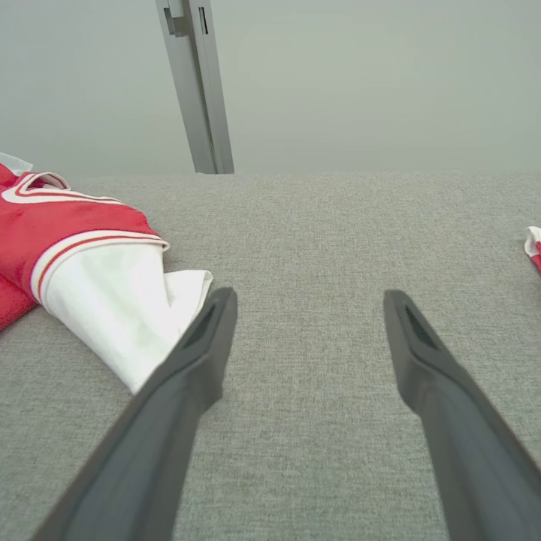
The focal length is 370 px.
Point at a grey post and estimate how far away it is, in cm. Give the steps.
Position in the image: (196, 83)
Edges: (176, 89), (220, 82)
Apparent size = √((220 − 176)² + (89 − 82)²) = 45 px
Physical size ≈ 7.5 cm
Depth = focal length × physical size ÷ apparent size = 370 × 7.5 ÷ 45 = 61.7 cm
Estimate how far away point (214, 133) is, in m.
0.658
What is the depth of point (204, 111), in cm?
64.0
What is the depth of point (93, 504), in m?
0.055
